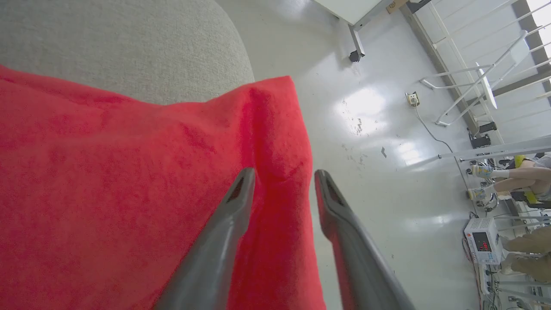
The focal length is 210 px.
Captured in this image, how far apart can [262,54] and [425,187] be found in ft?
4.036

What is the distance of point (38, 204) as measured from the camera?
0.094 m

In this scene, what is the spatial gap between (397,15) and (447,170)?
1.574m

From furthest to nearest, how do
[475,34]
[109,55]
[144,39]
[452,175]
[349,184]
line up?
[475,34] > [452,175] > [349,184] > [144,39] > [109,55]

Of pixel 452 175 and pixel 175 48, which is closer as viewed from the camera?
pixel 175 48

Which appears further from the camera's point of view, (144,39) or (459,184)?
(459,184)

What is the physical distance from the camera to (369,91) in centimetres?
122.7

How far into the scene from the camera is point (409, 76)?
1.704 meters

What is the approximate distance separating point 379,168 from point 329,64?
577mm

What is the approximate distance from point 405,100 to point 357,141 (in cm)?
79.1

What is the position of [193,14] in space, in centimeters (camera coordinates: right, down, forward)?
(-9.0, -15.1, 22.6)

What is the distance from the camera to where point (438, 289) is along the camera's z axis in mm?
1083

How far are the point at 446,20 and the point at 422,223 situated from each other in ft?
7.748

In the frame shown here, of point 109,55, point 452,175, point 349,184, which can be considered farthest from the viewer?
point 452,175

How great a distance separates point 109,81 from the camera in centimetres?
14.9

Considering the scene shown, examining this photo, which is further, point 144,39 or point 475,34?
point 475,34

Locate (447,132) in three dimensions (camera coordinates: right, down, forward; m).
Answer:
(1.514, -0.190, 1.860)

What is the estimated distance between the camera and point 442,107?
195.7cm

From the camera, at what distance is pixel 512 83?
2146 millimetres

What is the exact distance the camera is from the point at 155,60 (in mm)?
177

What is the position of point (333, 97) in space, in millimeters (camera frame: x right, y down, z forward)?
(269, -266, 1007)

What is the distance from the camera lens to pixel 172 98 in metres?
0.176

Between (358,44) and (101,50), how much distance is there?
122.2 centimetres
